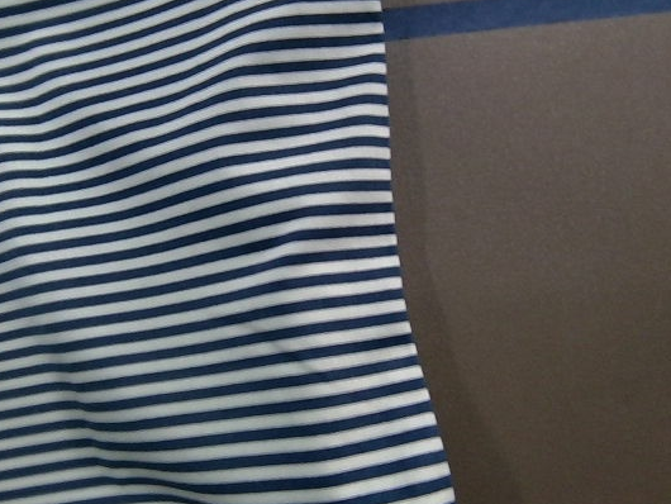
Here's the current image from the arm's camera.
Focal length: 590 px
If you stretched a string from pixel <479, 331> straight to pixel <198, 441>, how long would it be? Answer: In the real scene, pixel <479, 331> and pixel <198, 441> are separated by 0.086m, point to point.
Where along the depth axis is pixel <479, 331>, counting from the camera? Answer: Along the camera's viewing axis, pixel <479, 331> is 0.169m out.
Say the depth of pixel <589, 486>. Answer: The camera is separated from pixel <589, 486> by 0.162m.
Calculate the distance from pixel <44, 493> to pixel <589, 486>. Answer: Straight-line distance, pixel <44, 493> to pixel <589, 486>: 0.161m.
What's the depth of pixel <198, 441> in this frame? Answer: In camera coordinates, pixel <198, 441> has a depth of 0.166m.
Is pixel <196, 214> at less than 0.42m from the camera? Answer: yes
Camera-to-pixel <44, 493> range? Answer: From the viewpoint of this photo, pixel <44, 493> is 0.179m away.
